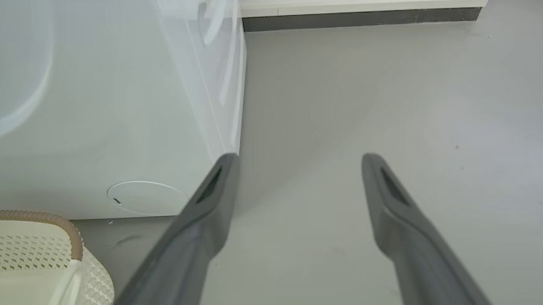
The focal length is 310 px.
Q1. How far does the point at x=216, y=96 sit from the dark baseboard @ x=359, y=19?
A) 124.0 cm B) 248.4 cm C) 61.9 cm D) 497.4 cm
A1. C

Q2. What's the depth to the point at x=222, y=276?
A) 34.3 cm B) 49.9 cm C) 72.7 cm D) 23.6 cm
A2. B

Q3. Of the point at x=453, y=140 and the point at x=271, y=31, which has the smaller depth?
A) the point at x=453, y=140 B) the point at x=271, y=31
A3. A

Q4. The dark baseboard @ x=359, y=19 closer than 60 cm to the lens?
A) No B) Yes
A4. A

